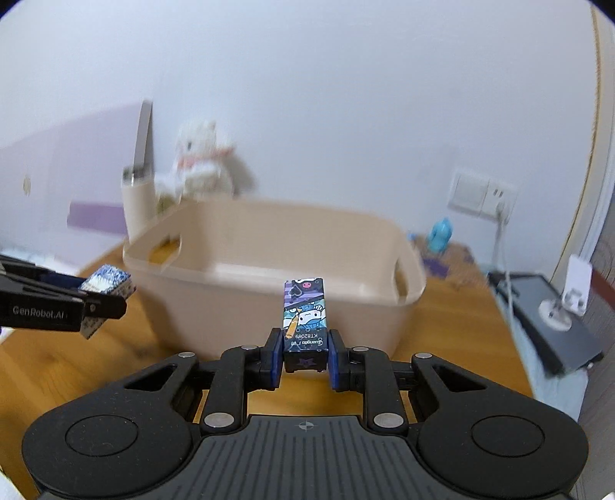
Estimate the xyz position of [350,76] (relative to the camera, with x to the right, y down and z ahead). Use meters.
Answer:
(0.094, -0.407, 0.502)

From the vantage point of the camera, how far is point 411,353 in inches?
12.70

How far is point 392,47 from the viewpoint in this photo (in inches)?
17.57

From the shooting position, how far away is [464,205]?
1.901ft

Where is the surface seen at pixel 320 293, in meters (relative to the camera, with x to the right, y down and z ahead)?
(0.007, 0.012, 0.146)

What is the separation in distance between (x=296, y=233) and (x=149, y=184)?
0.904 feet

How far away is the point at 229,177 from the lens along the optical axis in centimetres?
63.4

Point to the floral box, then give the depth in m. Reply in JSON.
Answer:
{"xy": [105, 286], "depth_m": 0.188}

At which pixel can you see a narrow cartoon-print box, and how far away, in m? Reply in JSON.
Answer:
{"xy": [305, 315], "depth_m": 0.136}

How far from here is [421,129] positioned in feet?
1.723

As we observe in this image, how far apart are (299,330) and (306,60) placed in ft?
1.983

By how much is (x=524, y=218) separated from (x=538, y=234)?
0.071 m

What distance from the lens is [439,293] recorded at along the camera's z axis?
1.439ft

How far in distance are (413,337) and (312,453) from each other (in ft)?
1.093

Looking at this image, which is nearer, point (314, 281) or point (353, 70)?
point (314, 281)

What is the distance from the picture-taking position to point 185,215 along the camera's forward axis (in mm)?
370

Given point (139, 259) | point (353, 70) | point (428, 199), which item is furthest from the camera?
point (428, 199)

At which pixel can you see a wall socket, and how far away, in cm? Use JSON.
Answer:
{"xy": [482, 192], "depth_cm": 55.1}

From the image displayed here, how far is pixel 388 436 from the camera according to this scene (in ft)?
0.170

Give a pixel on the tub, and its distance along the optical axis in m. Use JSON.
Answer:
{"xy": [268, 308], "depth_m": 0.223}

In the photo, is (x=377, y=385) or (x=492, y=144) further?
(x=492, y=144)
